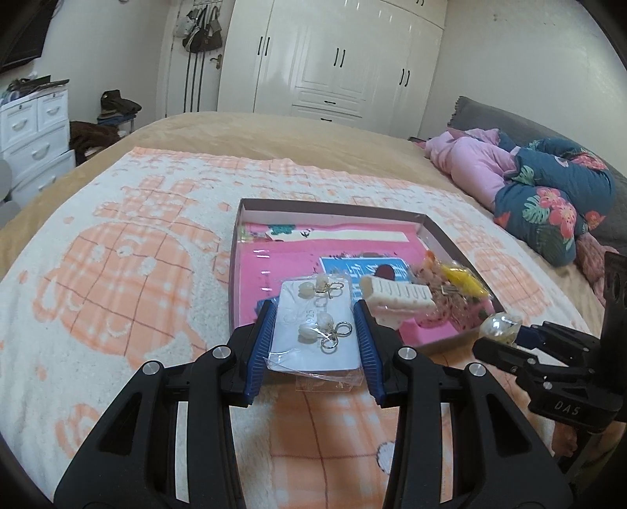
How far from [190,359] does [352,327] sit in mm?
138

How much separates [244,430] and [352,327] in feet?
0.362

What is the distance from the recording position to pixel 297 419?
5.53 inches

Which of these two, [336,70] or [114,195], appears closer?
[114,195]

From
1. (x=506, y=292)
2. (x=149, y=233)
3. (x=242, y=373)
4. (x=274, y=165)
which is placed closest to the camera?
(x=242, y=373)

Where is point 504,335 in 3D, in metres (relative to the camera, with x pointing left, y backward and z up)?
(-0.141, -0.128, -0.063)

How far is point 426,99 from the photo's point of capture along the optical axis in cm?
229.2

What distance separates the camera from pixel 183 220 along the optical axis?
0.298 m

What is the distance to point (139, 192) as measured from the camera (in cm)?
33.2

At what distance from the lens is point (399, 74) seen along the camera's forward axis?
6.850 ft

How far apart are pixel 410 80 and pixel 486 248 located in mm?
2718

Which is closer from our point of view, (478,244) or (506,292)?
(506,292)

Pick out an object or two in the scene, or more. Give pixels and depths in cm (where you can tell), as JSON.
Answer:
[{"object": "orange-and-white blanket", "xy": [114, 274], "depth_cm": 19.7}, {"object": "box", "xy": [237, 251]}, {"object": "clear sleeve", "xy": [314, 329]}]

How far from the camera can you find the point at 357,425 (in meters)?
0.141

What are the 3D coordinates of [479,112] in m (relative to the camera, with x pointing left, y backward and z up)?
(-1.394, -1.418, 1.152)

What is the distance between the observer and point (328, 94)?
219.3 centimetres

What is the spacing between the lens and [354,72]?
81.12 inches

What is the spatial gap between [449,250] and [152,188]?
510mm
